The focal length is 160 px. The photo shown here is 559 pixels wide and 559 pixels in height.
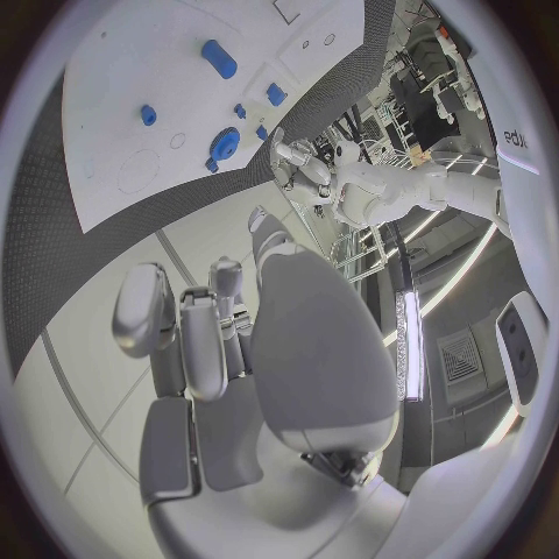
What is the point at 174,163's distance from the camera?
193mm

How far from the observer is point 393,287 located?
7.479 feet

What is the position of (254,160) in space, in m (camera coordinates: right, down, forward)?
(-0.058, -0.288, 0.418)

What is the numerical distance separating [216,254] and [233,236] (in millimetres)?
208

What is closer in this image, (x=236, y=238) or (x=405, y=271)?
(x=405, y=271)

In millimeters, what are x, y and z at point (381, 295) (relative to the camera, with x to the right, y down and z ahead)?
(1893, 218, 2381)

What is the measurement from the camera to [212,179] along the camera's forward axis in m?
0.340

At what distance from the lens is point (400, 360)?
0.454 m

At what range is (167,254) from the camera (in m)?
0.890

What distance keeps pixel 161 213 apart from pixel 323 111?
0.523 meters

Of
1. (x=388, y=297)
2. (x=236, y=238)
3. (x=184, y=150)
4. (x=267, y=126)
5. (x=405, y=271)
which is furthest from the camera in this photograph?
(x=388, y=297)

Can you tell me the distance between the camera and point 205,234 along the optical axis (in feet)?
3.657

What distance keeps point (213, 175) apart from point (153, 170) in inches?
7.05

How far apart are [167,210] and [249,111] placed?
0.767ft

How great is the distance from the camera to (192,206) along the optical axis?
0.371m

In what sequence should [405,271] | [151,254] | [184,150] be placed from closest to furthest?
[184,150] < [405,271] < [151,254]

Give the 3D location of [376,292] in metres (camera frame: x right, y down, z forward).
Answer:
(1.841, 0.188, 2.454)

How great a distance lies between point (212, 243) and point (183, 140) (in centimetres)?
103.9

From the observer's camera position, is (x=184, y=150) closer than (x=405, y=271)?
Yes

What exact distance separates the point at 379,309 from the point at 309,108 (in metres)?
2.707

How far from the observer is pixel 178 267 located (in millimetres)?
942

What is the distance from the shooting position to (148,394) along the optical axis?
2.434 feet

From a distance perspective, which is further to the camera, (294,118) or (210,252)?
(210,252)
